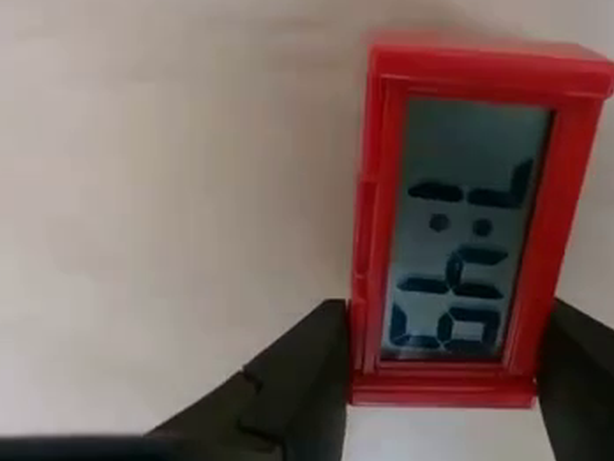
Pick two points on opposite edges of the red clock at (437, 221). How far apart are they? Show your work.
Physical size: about 3.4 cm
Endpoints: (357, 214), (569, 234)
Size in the image = sqrt((569 - 357)^2 + (234 - 214)^2) = 213 px
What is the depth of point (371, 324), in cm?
9.7
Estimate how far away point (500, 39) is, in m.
0.107
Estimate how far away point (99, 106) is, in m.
0.112
